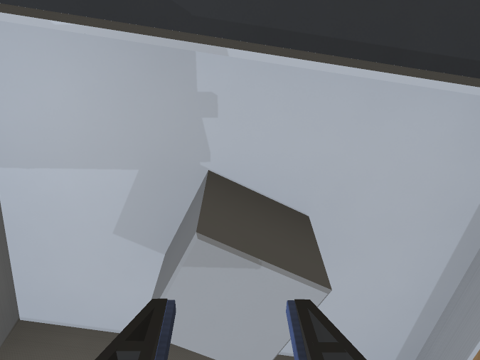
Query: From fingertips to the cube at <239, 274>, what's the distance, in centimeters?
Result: ~2.0 centimetres
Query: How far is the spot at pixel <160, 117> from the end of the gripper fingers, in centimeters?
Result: ~8.8 centimetres
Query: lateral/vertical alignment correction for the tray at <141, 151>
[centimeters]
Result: 4.1 centimetres to the left, 2.0 centimetres up
